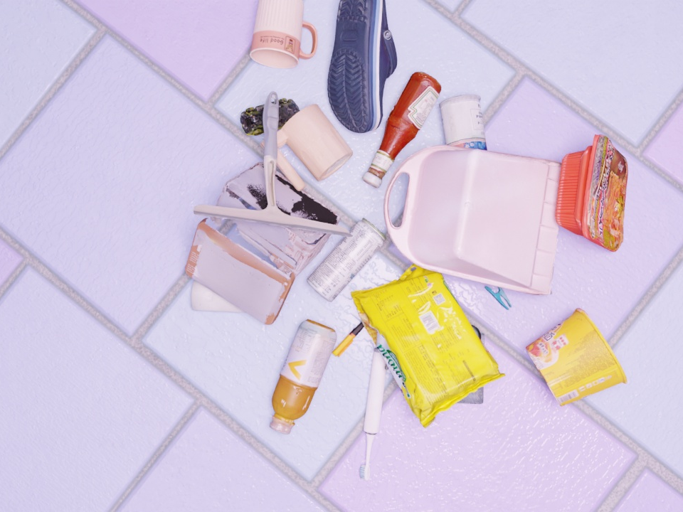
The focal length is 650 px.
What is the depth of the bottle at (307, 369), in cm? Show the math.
Opposite edges: (321, 324), (279, 432)
Physical span ~ 19.3 cm
Apparent span = sqrt((321 - 279)**2 + (432 - 324)**2) = 116 px
Depth = focal length * physical span / apparent span = 650 * 19.3 / 116 = 108.1 cm
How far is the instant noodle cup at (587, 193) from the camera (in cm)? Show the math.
Opposite edges: (600, 135), (593, 242)
Physical span ~ 17.5 cm
Apparent span = sqrt((600 - 593)**2 + (242 - 135)**2) = 107 px
Depth = focal length * physical span / apparent span = 650 * 17.5 / 107 = 106.3 cm
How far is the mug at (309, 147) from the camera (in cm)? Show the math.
Opposite edges: (288, 119), (331, 175)
Physical span ~ 11.9 cm
Apparent span = sqrt((331 - 288)**2 + (175 - 119)**2) = 71 px
Depth = focal length * physical span / apparent span = 650 * 11.9 / 71 = 108.9 cm
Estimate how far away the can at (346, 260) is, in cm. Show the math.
Opposite edges: (375, 227), (317, 292)
Physical span ~ 14.8 cm
Apparent span = sqrt((375 - 317)**2 + (292 - 227)**2) = 87 px
Depth = focal length * physical span / apparent span = 650 * 14.8 / 87 = 110.6 cm
